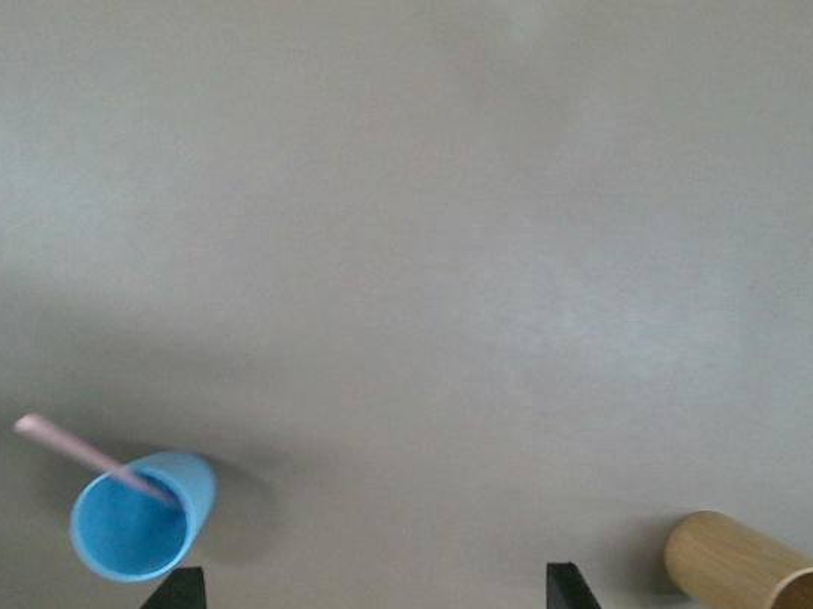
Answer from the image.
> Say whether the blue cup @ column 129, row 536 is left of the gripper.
Yes.
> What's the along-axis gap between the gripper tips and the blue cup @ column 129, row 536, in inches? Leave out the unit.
10.0
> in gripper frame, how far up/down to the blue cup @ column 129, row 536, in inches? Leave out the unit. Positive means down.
4.0
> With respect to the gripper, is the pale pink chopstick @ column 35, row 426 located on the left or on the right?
left
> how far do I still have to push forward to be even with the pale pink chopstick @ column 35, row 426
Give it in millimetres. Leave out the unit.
176
